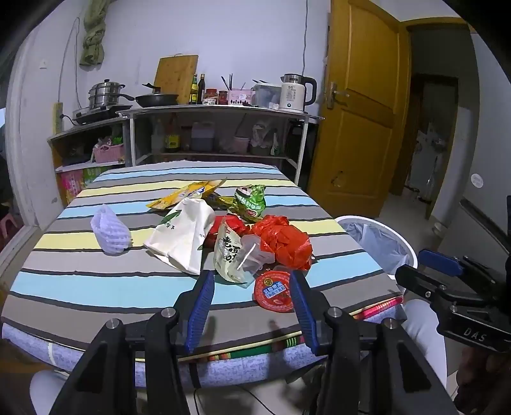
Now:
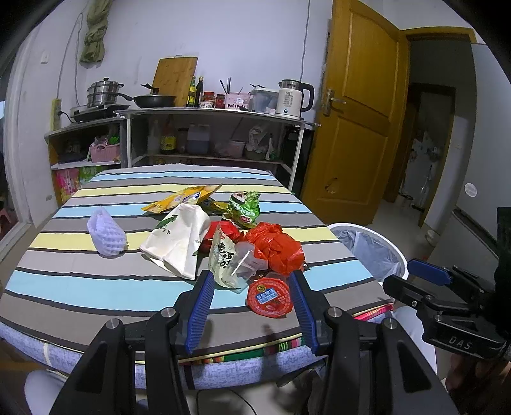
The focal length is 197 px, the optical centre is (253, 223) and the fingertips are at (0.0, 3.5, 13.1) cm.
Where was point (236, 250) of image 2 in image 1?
[242, 244]
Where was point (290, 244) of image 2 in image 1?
[297, 235]
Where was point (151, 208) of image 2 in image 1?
[156, 205]
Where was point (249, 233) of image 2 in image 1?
[255, 226]
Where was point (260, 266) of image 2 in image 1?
[266, 259]
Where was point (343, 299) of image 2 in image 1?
[352, 292]
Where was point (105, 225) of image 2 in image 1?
[108, 223]
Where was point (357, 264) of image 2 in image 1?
[366, 257]
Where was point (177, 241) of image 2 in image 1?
[182, 236]
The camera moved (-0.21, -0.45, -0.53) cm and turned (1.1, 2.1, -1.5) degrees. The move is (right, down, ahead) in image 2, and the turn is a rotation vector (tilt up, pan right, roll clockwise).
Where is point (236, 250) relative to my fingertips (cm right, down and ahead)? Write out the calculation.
Same point in image 1: (242, 244)
Lens distortion: small
Without the rotation = (242, 244) rotated by (-1.1, -2.1, 1.5) degrees = (234, 248)
Disparity in x = 234 - 236 = -2 px, too small to triangulate
Depth ≈ 23.1 cm
Right of the camera ≈ -1.9 cm
Down from the camera ≈ 3.3 cm
Offset = (right, down, depth) - fingertips = (-1.9, 3.3, 23.1) - (0.0, 3.5, 13.1) = (-1.9, -0.2, 10.0) cm
Between the fingers? no
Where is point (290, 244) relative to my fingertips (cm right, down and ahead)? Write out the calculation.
Same point in image 1: (297, 235)
Lens distortion: small
Without the rotation = (297, 235) rotated by (-1.1, -2.1, 1.5) degrees = (289, 240)
Disparity in y = 240 - 244 = -4 px, too small to triangulate
Depth ≈ 21.0 cm
Right of the camera = (x - centre x) · depth / focal length = (290 - 253) · 21.0 / 197 = 3.9 cm
Down from the camera = (y - centre y) · depth / focal length = (244 - 223) · 21.0 / 197 = 2.2 cm
Offset = (right, down, depth) - fingertips = (3.9, 2.2, 21.0) - (0.0, 3.5, 13.1) = (3.9, -1.3, 7.9) cm
Between the fingers? no
